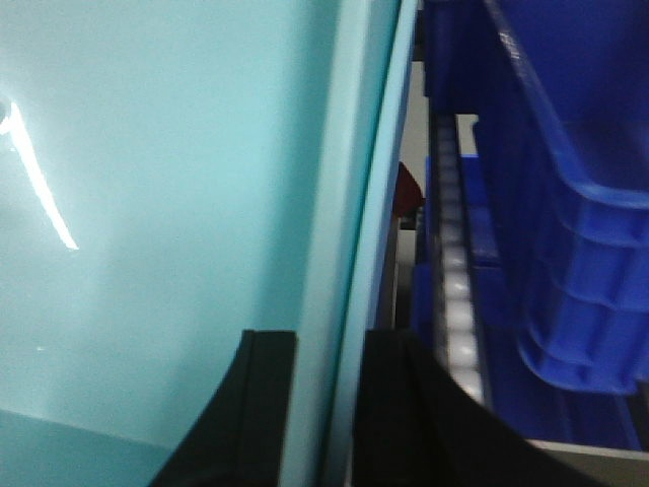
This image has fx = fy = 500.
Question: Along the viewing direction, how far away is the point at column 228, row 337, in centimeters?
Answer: 20.6 cm

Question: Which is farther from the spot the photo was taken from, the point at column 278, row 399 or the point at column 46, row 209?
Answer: the point at column 46, row 209

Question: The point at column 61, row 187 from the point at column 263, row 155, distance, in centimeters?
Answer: 9.0 cm

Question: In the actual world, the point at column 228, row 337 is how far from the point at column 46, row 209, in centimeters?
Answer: 9.8 cm

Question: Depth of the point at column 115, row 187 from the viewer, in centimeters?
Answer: 21.5 cm

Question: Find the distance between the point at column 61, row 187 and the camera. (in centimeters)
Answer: 21.9 cm

